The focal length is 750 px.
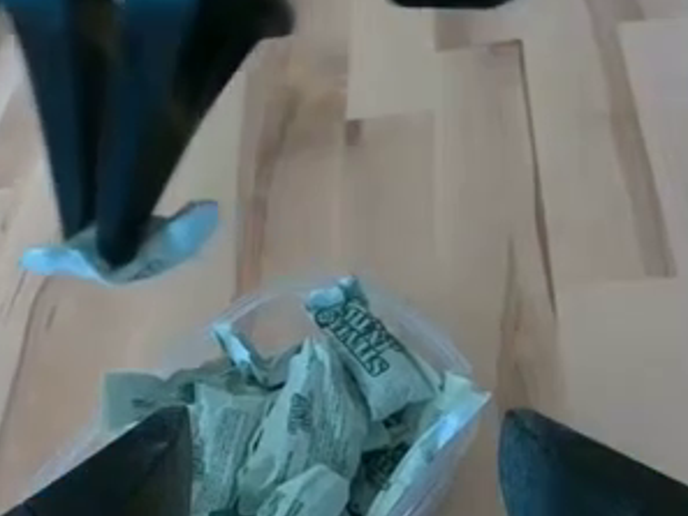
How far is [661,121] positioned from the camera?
13.15 inches

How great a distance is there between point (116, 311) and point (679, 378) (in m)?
0.23

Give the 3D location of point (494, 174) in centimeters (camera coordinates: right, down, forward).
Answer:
(6.4, -3.5, 33.4)

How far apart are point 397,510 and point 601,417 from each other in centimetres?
8.9

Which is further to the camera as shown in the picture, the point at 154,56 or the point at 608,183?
the point at 608,183

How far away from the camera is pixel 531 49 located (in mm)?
381

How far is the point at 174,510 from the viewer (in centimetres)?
8.9

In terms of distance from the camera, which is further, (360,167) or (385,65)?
(385,65)

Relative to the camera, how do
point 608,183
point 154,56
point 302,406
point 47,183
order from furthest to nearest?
point 47,183
point 608,183
point 302,406
point 154,56

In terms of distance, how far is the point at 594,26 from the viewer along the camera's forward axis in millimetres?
382

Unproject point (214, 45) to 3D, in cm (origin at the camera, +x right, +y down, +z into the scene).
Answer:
(-3.2, -5.2, 18.5)

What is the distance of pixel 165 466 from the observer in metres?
0.08

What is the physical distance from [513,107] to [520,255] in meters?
0.09

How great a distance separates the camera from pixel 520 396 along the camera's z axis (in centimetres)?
26.5

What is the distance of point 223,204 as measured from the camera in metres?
0.36

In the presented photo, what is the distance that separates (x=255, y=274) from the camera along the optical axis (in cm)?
32.6

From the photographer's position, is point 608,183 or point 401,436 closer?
point 401,436

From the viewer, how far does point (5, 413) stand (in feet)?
1.00

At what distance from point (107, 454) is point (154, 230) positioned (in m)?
0.10

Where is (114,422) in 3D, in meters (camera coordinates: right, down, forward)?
(-0.073, 0.052, 0.229)

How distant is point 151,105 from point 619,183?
0.22 meters

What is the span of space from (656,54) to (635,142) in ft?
0.19

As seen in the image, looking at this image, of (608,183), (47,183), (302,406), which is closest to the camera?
(302,406)
